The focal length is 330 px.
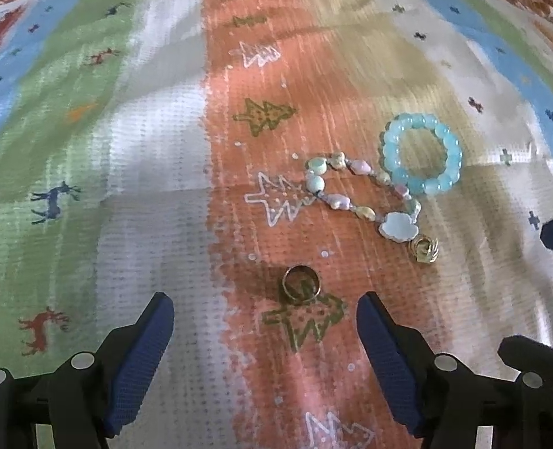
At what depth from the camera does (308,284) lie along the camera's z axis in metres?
0.162

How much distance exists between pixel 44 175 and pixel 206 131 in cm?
11.6

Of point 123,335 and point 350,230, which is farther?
point 350,230

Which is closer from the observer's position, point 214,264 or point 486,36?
point 214,264

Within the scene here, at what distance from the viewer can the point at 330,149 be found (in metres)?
0.202

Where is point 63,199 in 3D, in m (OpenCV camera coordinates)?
(-0.130, -0.015, 0.168)

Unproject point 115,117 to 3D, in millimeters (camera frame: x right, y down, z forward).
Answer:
(-112, -75, 199)

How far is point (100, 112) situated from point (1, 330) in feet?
0.537

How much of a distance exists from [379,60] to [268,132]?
5.50 inches

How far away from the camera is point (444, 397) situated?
0.064 metres

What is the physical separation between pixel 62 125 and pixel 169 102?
0.279 ft

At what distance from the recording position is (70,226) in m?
0.161

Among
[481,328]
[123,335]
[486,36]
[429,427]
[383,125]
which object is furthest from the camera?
[486,36]

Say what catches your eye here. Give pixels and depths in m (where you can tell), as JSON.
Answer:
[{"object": "patterned cloth", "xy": [60, 143], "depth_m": 0.187}, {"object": "small gold ring", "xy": [300, 282]}]

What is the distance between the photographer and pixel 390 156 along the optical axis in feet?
0.667

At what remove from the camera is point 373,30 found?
11.04 inches

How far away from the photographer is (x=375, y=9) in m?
0.306

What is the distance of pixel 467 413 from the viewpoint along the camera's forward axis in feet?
0.182
